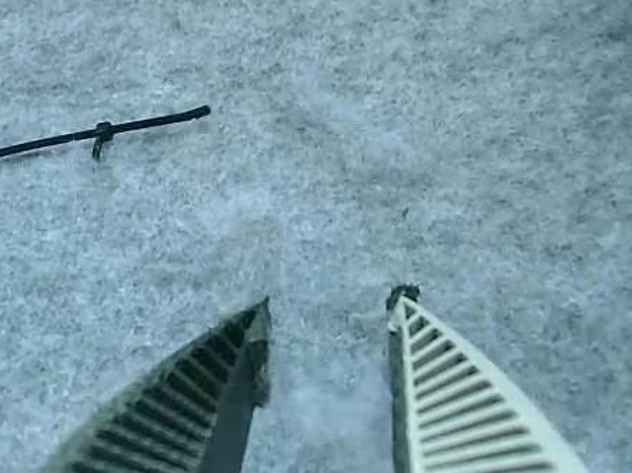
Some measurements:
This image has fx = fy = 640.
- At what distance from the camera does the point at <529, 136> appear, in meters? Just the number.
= 0.174
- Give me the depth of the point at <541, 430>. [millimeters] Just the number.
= 96
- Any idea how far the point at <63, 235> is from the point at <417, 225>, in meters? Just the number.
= 0.103
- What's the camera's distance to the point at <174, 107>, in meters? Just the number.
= 0.197
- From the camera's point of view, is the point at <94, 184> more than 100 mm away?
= yes
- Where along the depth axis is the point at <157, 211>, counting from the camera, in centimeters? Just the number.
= 18.5
